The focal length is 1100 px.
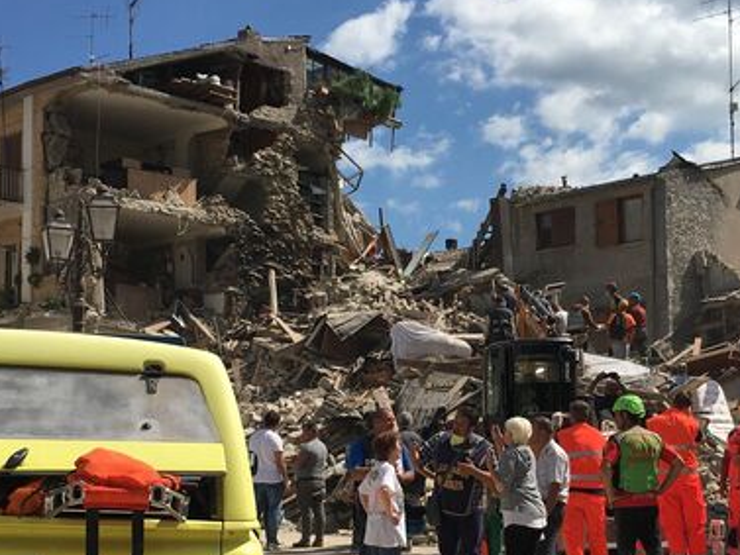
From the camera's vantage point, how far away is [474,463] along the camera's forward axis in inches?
384

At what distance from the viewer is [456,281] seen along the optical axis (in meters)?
35.1

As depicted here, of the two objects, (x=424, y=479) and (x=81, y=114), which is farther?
(x=81, y=114)

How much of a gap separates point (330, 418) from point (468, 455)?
1311 cm

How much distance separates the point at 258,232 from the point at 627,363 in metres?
20.1

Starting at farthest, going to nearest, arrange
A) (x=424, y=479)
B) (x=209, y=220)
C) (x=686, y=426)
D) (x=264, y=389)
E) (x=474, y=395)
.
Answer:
(x=209, y=220), (x=264, y=389), (x=474, y=395), (x=424, y=479), (x=686, y=426)

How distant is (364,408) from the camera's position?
22.9 m

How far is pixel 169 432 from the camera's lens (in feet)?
15.5

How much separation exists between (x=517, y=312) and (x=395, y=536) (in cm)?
1453

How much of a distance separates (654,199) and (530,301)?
1181 cm

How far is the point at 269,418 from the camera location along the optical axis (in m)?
16.9

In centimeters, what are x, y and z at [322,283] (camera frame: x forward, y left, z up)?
(3931, 163, -24)

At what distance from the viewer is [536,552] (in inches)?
363

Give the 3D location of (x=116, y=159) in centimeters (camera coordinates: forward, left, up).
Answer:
(3945, 868, 400)

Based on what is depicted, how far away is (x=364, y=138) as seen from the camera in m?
45.4

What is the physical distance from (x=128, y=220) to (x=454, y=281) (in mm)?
10958

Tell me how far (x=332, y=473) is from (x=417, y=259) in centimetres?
2501

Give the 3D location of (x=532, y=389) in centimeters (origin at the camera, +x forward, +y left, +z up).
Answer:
(1583, -237, -162)

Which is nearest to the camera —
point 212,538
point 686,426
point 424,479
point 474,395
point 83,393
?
point 212,538

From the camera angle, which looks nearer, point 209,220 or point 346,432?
point 346,432

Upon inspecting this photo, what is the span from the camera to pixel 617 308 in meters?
25.7

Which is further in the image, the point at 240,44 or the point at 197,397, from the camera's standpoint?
the point at 240,44

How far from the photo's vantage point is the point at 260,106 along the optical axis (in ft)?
136
